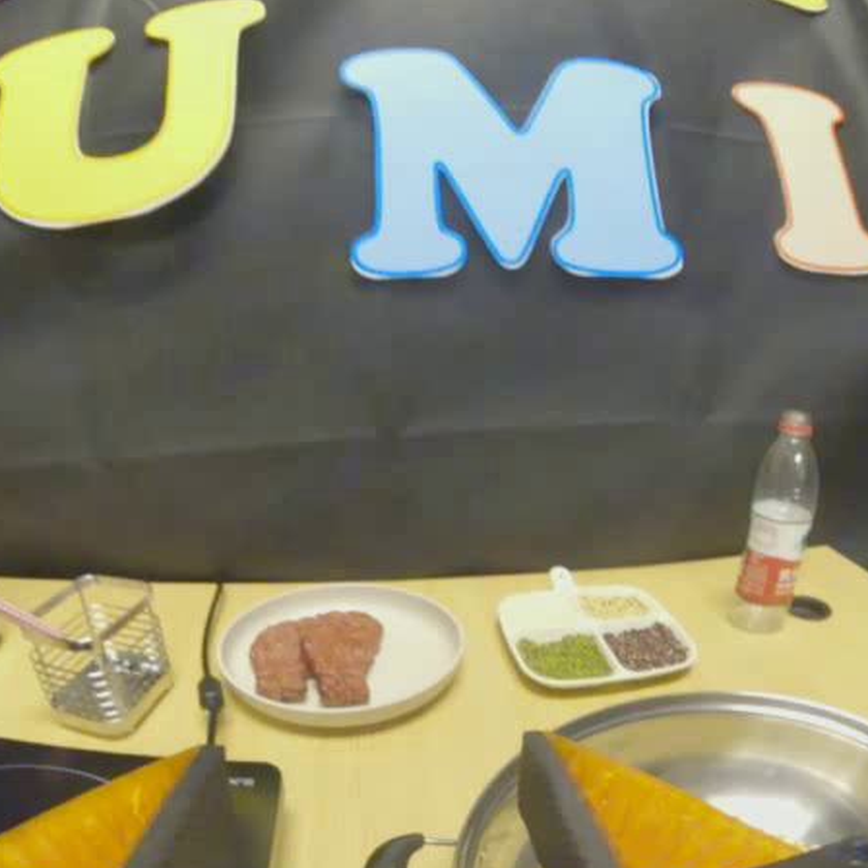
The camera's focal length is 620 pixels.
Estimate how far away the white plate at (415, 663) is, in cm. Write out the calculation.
Physical size ≈ 21.7 cm
Opposite edges: (217, 655), (462, 655)
Size in the image = 462 - 217 = 245 px
Depth = focal length · physical size / size in the image = 620 · 21.7 / 245 = 54.9 cm
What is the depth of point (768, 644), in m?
0.446
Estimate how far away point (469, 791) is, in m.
0.356
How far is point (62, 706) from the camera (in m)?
0.439
